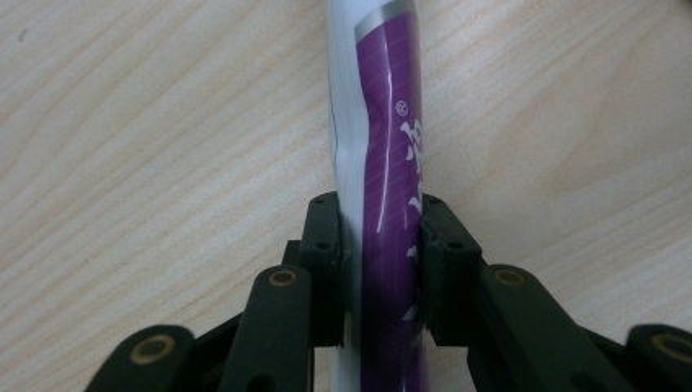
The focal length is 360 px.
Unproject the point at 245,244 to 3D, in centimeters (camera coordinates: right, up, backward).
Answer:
(-3.5, -1.7, -12.3)

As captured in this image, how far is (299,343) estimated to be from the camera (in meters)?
0.053

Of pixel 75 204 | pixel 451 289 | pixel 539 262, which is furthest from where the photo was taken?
pixel 75 204

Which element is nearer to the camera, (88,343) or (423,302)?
(423,302)

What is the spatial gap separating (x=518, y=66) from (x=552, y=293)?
0.074m

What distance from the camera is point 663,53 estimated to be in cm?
11.1

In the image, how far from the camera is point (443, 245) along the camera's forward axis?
0.240 feet

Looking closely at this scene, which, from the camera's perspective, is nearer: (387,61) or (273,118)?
(387,61)

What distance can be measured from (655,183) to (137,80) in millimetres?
180

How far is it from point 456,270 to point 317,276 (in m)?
0.029

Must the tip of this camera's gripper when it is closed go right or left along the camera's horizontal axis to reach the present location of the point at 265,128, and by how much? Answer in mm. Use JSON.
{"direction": "left", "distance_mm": 38}

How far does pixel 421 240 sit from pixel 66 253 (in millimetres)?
132

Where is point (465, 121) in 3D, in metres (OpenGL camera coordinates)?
(0.039, 0.025, -0.117)

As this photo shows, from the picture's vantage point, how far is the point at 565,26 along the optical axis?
0.115 m

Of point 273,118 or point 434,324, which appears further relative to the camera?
point 273,118

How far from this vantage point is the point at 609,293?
109 mm

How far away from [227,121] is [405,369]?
0.324 ft

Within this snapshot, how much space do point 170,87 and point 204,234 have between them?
56 mm

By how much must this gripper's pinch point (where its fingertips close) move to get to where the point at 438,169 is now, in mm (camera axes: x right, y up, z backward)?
(21, 16, -3)

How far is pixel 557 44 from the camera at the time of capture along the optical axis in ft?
0.378

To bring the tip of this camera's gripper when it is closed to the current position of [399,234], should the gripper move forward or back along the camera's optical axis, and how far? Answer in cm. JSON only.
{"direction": "back", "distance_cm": 3.2}

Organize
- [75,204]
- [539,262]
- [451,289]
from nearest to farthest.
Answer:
[451,289] < [539,262] < [75,204]

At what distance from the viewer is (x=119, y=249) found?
0.424 feet

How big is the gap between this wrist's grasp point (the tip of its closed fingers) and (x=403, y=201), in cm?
3.2

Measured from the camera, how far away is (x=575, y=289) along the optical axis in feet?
0.360

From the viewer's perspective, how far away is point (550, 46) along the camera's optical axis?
115 millimetres

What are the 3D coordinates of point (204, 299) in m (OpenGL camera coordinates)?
(-0.049, -0.036, -0.123)
